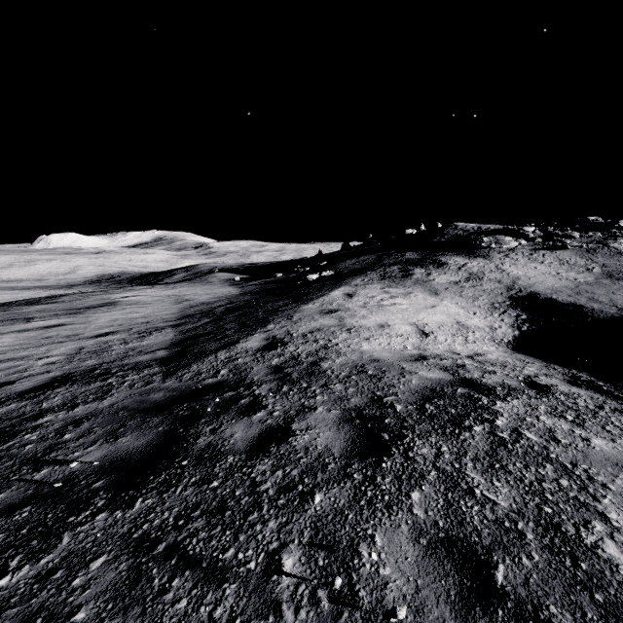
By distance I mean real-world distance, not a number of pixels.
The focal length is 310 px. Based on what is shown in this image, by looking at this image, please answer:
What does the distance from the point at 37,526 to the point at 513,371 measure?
6.63 meters

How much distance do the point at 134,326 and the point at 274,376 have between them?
7.57 metres

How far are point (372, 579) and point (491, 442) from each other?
1.84 metres

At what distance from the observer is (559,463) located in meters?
2.58

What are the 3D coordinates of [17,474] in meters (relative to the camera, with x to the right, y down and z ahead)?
(-2.84, 1.57, 3.00)

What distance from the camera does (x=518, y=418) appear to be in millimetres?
3354

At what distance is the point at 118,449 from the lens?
10.8ft

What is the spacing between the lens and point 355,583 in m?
1.71

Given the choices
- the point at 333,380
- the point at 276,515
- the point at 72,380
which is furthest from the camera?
the point at 72,380

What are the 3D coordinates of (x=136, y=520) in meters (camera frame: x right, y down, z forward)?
(-1.28, 1.53, 2.29)

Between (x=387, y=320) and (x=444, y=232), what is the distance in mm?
28141

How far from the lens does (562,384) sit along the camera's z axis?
502 centimetres

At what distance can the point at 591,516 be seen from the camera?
6.72ft

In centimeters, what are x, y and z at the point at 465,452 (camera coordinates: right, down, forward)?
(140, 127, 282)

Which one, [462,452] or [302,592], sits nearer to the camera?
[302,592]

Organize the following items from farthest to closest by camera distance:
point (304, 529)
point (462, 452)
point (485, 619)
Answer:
point (462, 452) > point (304, 529) > point (485, 619)

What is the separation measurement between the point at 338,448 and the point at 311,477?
48 cm

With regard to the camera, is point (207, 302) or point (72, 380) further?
point (207, 302)

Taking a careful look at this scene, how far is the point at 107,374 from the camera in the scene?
19.7ft

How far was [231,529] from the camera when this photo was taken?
2.15 m

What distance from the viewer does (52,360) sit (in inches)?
281

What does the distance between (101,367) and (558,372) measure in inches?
357

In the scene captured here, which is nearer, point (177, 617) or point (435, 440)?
point (177, 617)
